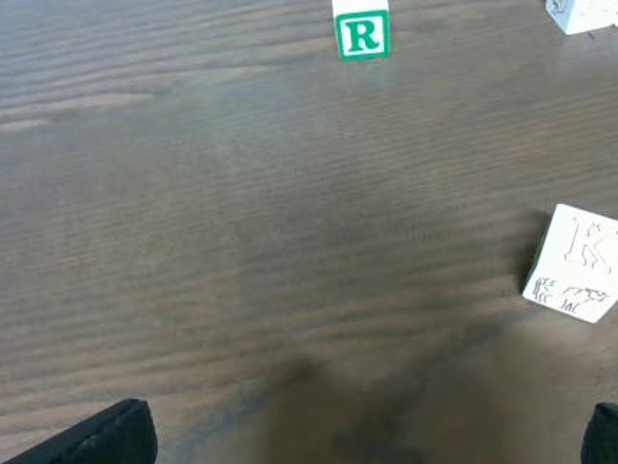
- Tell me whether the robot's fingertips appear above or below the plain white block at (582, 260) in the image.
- Below
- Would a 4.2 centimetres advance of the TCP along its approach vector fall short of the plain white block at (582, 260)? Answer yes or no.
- Yes
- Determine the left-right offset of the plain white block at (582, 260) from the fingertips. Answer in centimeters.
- 7.9 centimetres to the right
